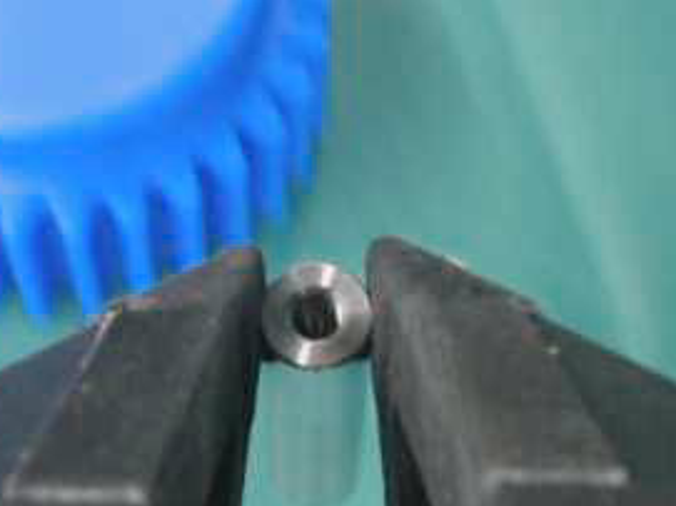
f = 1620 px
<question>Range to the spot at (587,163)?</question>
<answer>29.1 centimeters.</answer>
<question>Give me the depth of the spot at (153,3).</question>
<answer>25.2 centimeters.</answer>
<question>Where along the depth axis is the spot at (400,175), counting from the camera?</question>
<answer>29.0 centimeters.</answer>
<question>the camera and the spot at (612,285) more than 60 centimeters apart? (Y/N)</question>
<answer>N.</answer>
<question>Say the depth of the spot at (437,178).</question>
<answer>28.9 centimeters.</answer>
